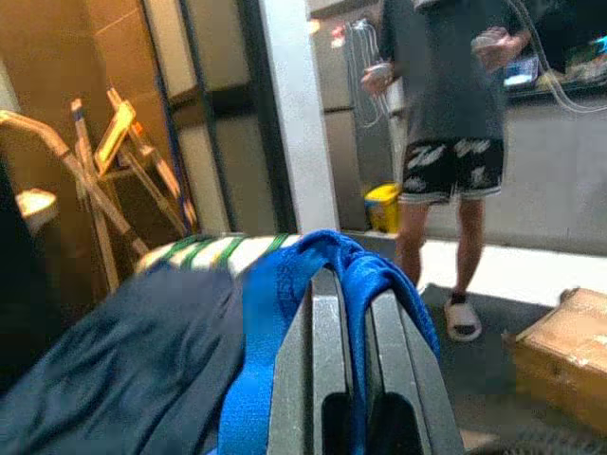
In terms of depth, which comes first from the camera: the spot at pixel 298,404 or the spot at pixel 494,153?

The spot at pixel 298,404

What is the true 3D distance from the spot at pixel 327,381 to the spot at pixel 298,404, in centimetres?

0.7 cm

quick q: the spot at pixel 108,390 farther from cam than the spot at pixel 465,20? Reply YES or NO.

NO

